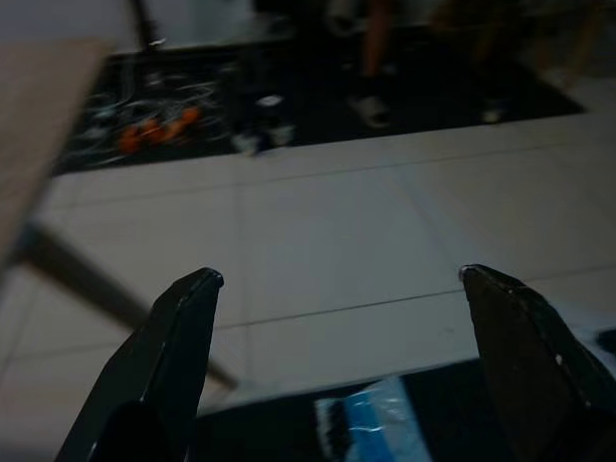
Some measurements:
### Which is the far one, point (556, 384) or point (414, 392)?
point (414, 392)

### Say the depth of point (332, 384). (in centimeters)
88.2

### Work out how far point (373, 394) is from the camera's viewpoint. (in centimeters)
86.2

